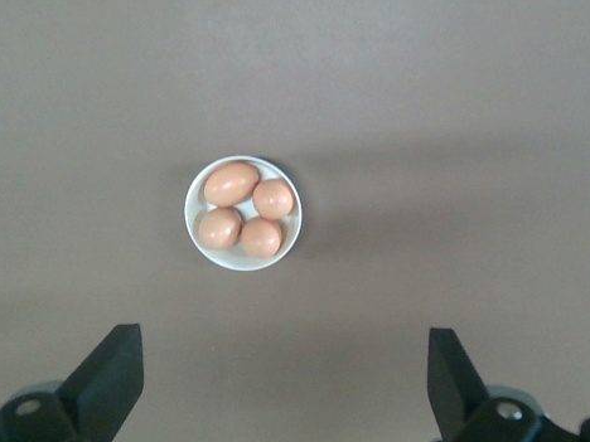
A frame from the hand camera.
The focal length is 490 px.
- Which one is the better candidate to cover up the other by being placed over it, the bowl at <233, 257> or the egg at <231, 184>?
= the bowl
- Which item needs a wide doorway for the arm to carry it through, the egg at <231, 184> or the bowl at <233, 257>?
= the bowl
